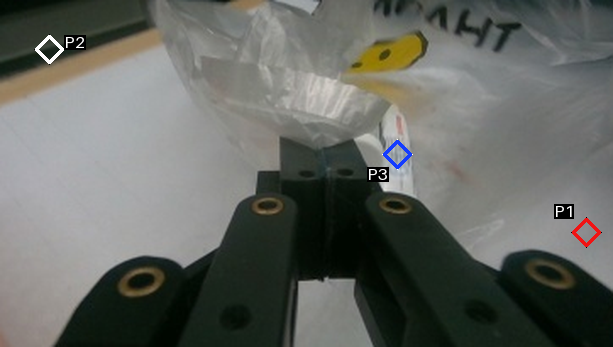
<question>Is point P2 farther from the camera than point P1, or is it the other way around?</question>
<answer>point P2</answer>
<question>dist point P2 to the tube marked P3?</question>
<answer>approx. 164.1 cm</answer>
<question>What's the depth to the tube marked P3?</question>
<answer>approx. 28.4 cm</answer>
